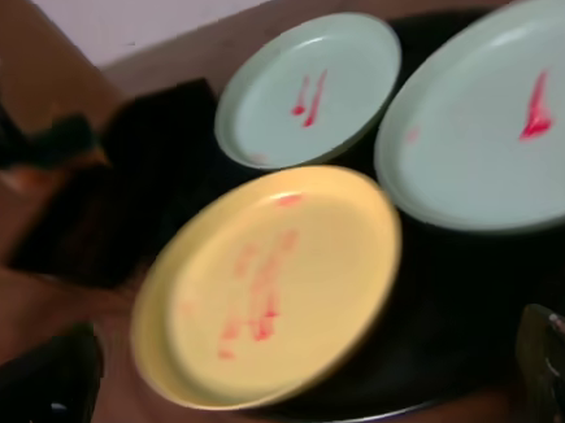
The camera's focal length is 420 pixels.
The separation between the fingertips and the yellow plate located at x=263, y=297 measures 19.4 cm.
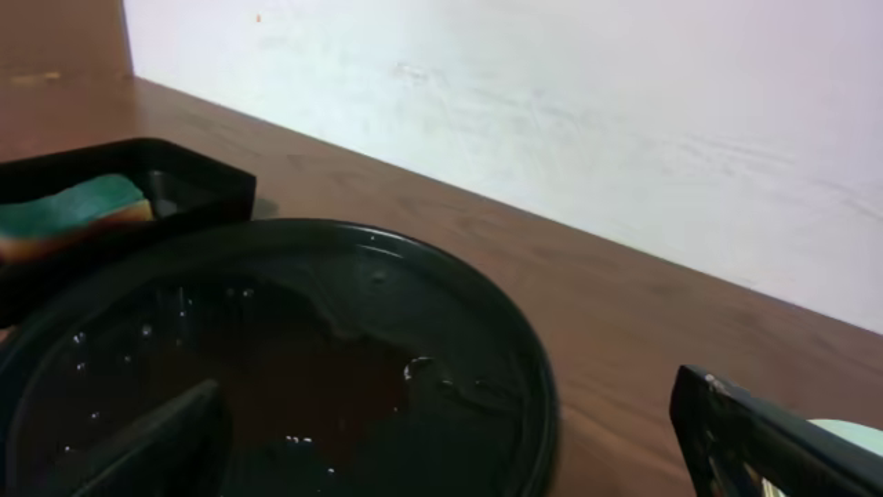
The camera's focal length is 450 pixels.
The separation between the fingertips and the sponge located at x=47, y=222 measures 43.3 cm.
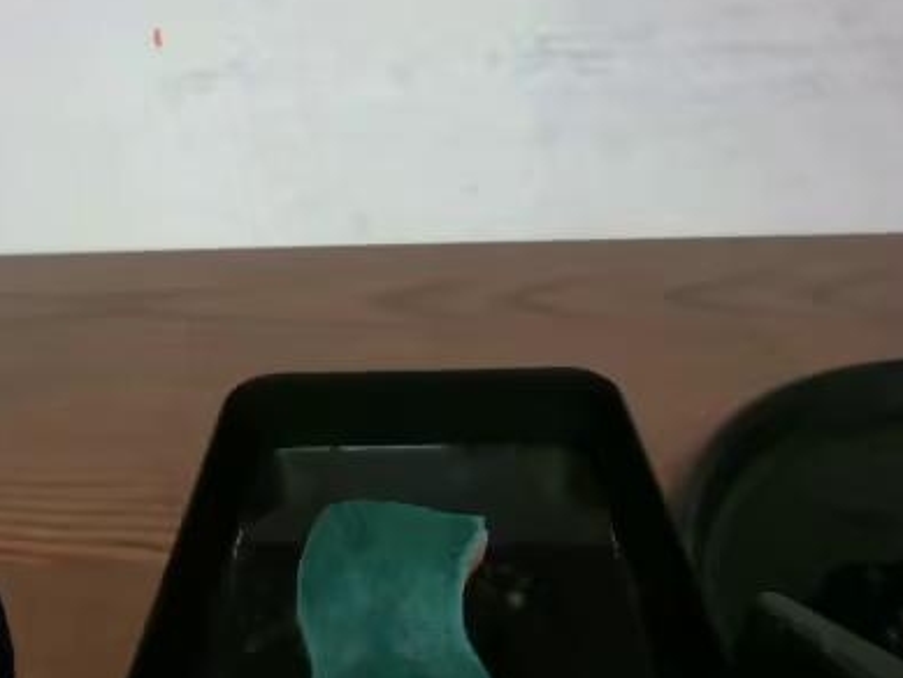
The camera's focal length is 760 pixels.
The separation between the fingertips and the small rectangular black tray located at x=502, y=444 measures 29.1 cm.
